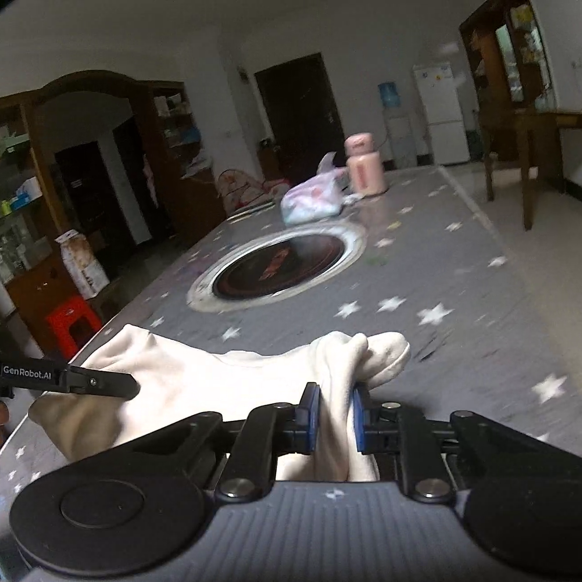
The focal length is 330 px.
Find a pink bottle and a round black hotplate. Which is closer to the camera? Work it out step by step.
Pink bottle: at (365, 166), depth ≈ 71.9 cm
Round black hotplate: at (276, 267), depth ≈ 53.6 cm
Depths: 53.6 < 71.9
Answer: round black hotplate
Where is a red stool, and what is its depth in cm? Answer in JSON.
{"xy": [74, 310], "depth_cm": 158.9}
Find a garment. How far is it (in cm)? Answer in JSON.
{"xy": [343, 362], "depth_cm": 13.0}
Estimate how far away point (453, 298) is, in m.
0.325
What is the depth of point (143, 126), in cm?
293.7
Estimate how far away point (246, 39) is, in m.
3.511
